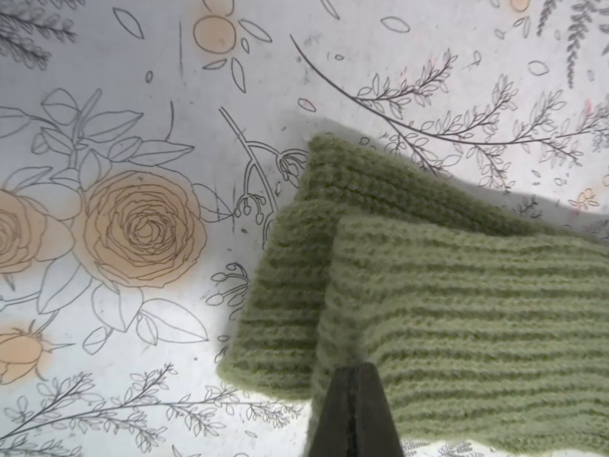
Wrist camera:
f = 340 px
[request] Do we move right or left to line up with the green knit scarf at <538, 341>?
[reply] Right.
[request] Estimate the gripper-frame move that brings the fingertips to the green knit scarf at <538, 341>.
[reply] 0.079m to the right / 0.030m down / 0.037m forward.
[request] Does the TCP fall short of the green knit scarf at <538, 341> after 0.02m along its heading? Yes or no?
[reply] Yes.
